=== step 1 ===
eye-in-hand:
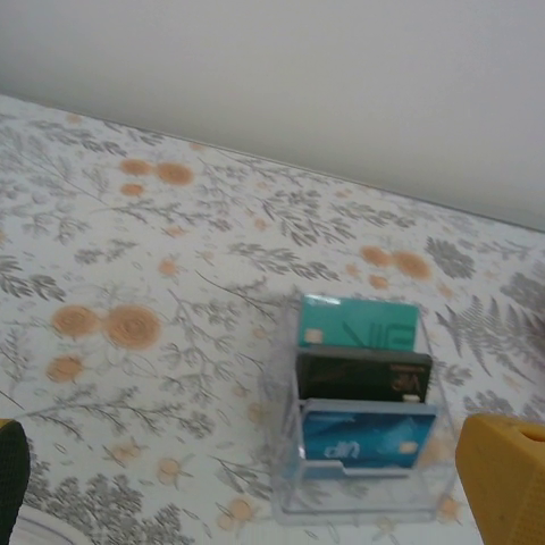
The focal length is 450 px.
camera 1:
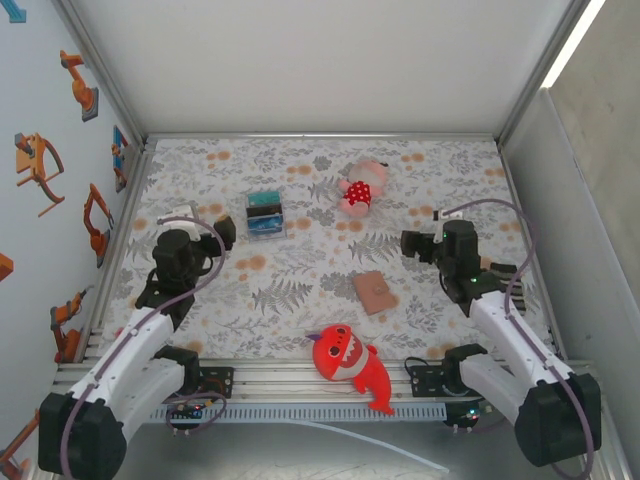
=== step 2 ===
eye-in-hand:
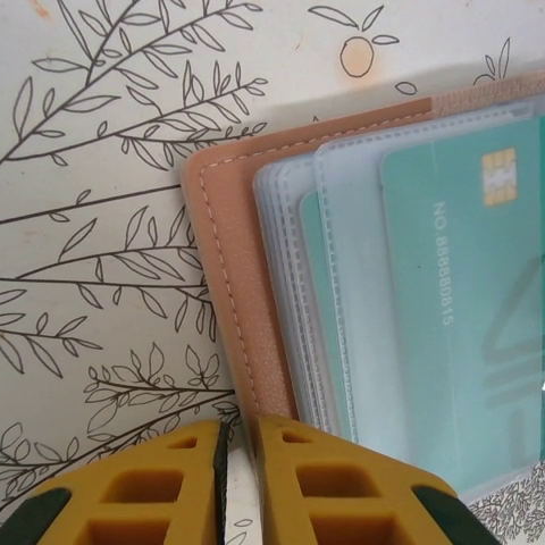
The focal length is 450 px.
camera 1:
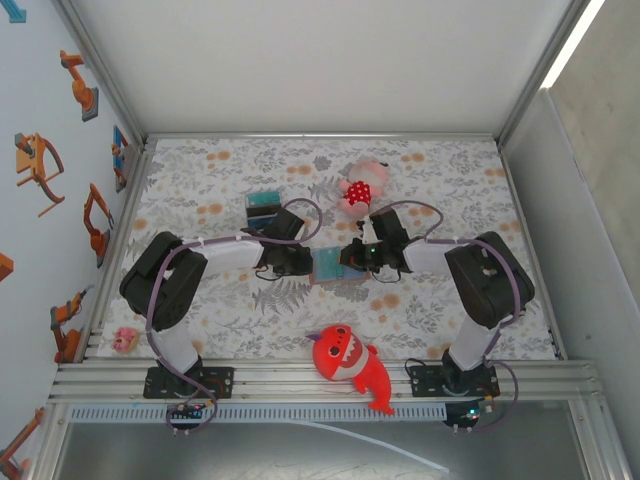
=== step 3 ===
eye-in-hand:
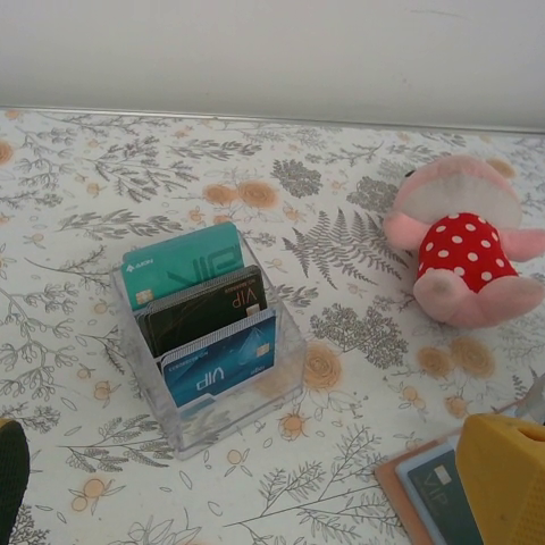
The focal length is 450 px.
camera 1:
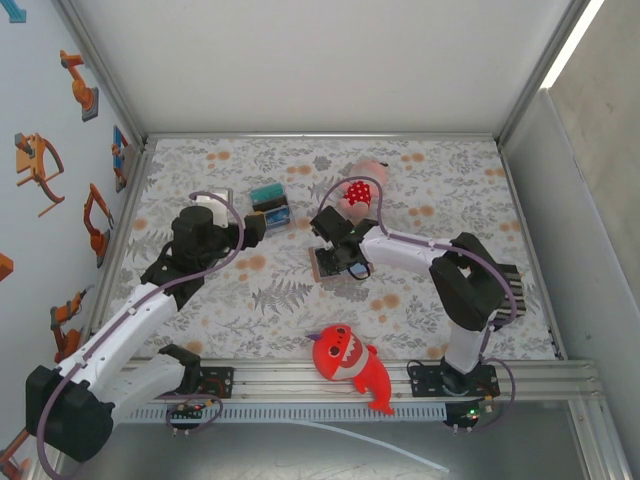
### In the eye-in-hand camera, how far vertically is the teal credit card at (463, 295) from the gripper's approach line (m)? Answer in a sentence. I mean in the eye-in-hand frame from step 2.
Viewed through the wrist-mounted camera, the teal credit card at (463, 295) is displaced vertically from the gripper's boresight by 0.025 m up.

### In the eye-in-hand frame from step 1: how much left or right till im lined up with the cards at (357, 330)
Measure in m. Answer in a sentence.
The left/right gap between the gripper fingers and the cards at (357, 330) measures 0.080 m right.

